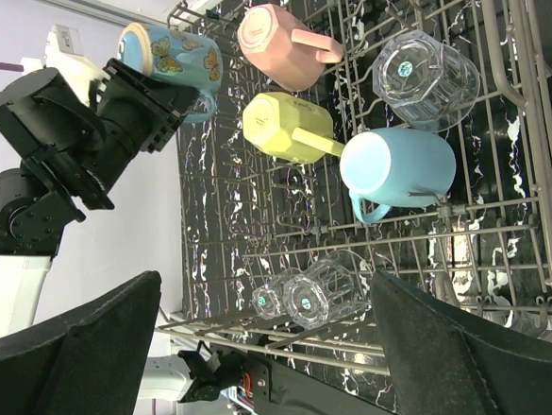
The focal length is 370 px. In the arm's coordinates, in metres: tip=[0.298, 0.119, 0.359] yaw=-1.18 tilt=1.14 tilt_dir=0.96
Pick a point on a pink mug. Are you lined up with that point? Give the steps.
Pink mug: pixel (291, 54)
Where the gripper would land, going straight down: (522, 248)
Offset right in the picture ≈ -0.212 m
Offset up in the picture ≈ 0.239 m
Picture right, in the arm's axes = (cos(yaw), sin(yaw)) = (cos(-1.18), sin(-1.18)) = (0.381, -0.925)
Picture up, in the arm's axes = (-sin(yaw), cos(yaw)) = (0.925, 0.381)
Move = offset right * picture right + offset up * picture up = -0.212 * (0.381, -0.925) + 0.239 * (0.925, 0.381) = (0.140, 0.287) m
Target = tip + move = (0.298, 0.119) + (0.140, 0.287) = (0.438, 0.406) m
Length of the move = sqrt(0.140^2 + 0.287^2) = 0.319 m
Lined up (within 0.02 m)? 0.319 >= 0.02, so no
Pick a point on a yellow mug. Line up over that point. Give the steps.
Yellow mug: pixel (289, 128)
Where the gripper would land, going straight down: (522, 248)
Offset right in the picture ≈ -0.203 m
Offset up in the picture ≈ 0.142 m
Picture right, in the arm's axes = (cos(yaw), sin(yaw)) = (cos(-1.18), sin(-1.18)) = (0.381, -0.925)
Picture up, in the arm's axes = (-sin(yaw), cos(yaw)) = (0.925, 0.381)
Move = offset right * picture right + offset up * picture up = -0.203 * (0.381, -0.925) + 0.142 * (0.925, 0.381) = (0.054, 0.242) m
Target = tip + move = (0.298, 0.119) + (0.054, 0.242) = (0.352, 0.361) m
Length of the move = sqrt(0.054^2 + 0.242^2) = 0.248 m
Lined up before moving (within 0.02 m)? 0.248 >= 0.02, so no
